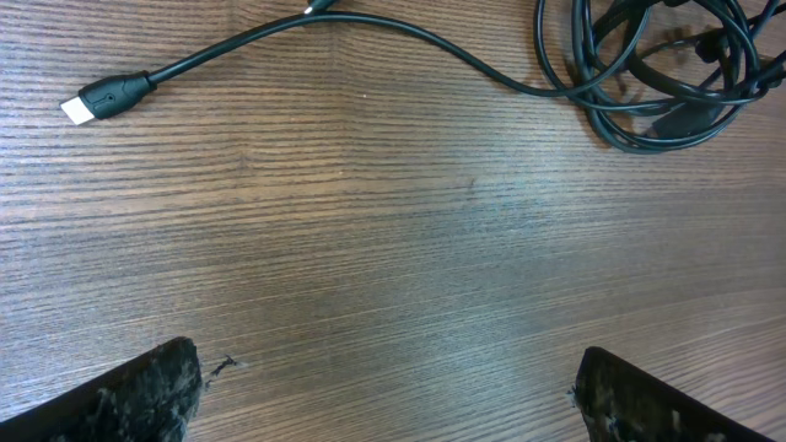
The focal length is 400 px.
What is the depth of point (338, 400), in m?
0.19
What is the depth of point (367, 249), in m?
0.18
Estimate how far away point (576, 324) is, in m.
0.24
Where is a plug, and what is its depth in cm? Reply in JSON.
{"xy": [107, 97], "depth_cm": 12.2}
